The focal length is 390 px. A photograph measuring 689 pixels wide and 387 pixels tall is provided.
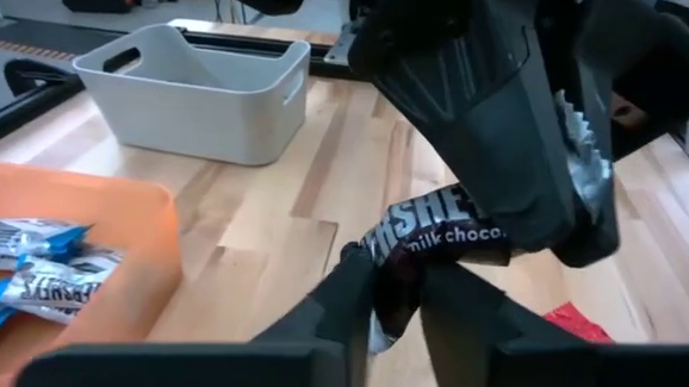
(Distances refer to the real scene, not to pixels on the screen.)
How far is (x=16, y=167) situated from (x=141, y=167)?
11.5 centimetres

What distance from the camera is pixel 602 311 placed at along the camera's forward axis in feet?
0.85

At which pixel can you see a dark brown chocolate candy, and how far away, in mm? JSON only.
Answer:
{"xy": [434, 230], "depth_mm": 94}

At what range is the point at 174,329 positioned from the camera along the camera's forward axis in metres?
0.24

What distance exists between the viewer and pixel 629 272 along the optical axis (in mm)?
285

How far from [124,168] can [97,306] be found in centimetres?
21.5

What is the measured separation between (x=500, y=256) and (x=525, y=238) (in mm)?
14

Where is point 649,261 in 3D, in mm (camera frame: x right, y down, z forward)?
(242, 54, 294)

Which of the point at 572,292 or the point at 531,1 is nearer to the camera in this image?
the point at 531,1

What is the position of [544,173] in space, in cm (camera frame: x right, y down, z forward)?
(4.0, -0.4, 7.6)

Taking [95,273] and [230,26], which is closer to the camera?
[95,273]

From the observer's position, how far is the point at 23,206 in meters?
0.28

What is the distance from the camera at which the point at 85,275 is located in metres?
0.23

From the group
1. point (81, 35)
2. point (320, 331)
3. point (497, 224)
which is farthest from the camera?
point (81, 35)

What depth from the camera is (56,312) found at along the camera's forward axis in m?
0.23

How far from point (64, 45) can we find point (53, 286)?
10.872 ft

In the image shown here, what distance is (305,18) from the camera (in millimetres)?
3334

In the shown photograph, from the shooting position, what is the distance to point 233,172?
1.212 feet
